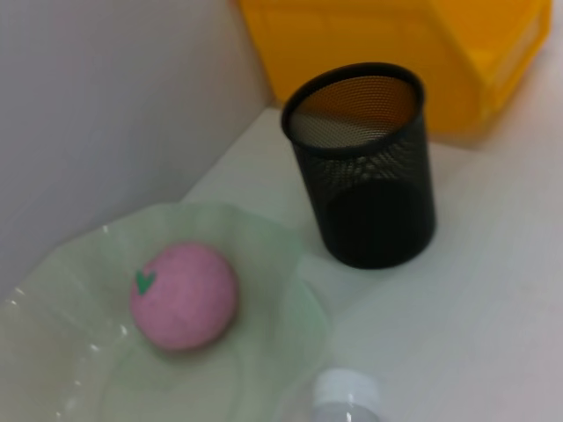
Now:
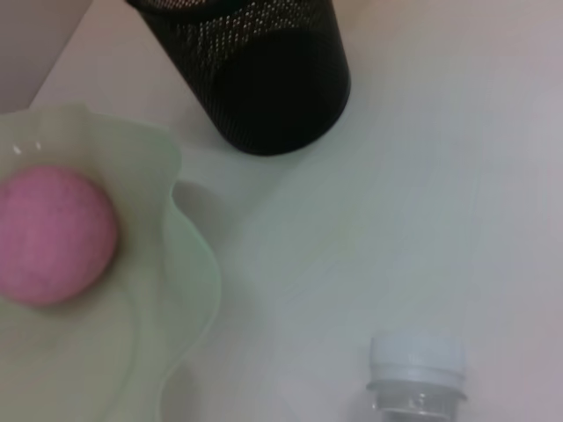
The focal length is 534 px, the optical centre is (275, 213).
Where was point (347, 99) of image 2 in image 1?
[432, 238]
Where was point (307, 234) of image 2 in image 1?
[386, 333]
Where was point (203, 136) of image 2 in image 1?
[313, 247]
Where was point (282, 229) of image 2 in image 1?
[366, 326]
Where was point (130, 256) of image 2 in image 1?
[241, 326]
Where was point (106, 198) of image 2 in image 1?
[235, 275]
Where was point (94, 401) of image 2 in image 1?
out of view
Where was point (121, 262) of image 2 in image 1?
[233, 329]
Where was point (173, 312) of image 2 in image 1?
[268, 375]
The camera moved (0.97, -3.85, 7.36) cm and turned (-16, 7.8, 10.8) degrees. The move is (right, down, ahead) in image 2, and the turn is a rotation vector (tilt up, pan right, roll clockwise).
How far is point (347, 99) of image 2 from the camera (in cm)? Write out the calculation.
Match in image 1: (432, 238)
Lens distortion: small
Corrected for the turn = (432, 238) rotated by (16, -7.8, -10.8) degrees = (347, 65)
Parallax in y = 65 - 99 = -34 px
Pixels from centre = 65 - 213 = -148 px
Depth = (focal length · move down - pixels from centre · move ahead) / parallax = (534 · (-3.85) - (-148) · 7.36) / (-34) = (-2055.9 - (-1089.28)) / (-34) = -966.62 / (-34) = 28.4 cm
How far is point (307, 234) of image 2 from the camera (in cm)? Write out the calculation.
Match in image 1: (386, 333)
Lens distortion: small
Corrected for the turn = (386, 333) rotated by (16, -7.8, -10.8) degrees = (316, 166)
Parallax in y = 166 - 234 = -68 px
Pixels from centre = 166 - 213 = -47 px
Depth = (focal length · move down - pixels from centre · move ahead) / parallax = (534 · (-3.85) - (-47) · 7.36) / (-68) = (-2055.9 - (-345.92)) / (-68) = -1709.98 / (-68) = 25.1 cm
